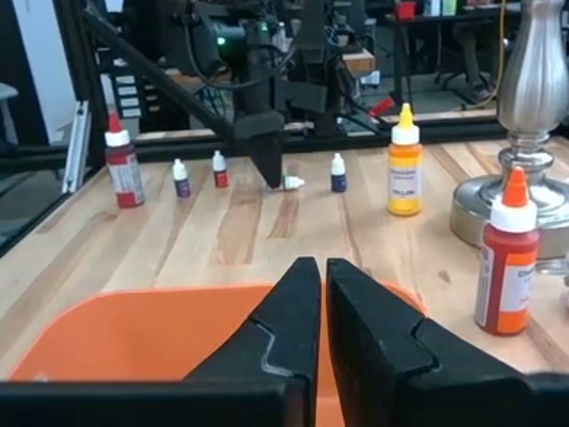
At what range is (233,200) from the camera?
598 millimetres

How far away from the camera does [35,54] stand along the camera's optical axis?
238.2cm

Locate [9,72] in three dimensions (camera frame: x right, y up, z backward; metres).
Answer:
(-1.369, 0.703, -2.328)

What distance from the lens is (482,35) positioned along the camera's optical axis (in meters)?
3.452

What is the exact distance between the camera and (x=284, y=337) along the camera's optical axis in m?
0.070

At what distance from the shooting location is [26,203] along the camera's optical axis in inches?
107.58

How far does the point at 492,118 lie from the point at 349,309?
788 mm

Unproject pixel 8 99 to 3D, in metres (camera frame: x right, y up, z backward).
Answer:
(-1.196, 0.491, -2.027)

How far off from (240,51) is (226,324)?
0.354 metres

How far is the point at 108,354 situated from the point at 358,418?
233mm

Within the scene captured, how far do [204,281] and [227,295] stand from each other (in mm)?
164

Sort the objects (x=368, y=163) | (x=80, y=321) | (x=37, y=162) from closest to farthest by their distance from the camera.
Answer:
(x=80, y=321) → (x=368, y=163) → (x=37, y=162)

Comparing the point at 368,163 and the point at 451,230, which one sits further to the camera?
the point at 368,163

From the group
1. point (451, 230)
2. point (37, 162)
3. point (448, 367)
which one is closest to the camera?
point (448, 367)

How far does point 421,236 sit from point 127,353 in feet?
1.007

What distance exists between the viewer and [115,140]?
0.572 meters

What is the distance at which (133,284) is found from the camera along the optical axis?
43.7 centimetres

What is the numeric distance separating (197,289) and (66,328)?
0.241 ft

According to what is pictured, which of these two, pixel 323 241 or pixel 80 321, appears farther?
pixel 323 241

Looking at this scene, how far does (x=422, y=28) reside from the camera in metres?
3.538

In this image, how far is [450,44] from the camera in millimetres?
3667

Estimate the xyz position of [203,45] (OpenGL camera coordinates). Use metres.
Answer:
(-0.086, 0.177, -0.498)

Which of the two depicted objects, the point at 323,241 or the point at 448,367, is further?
the point at 323,241
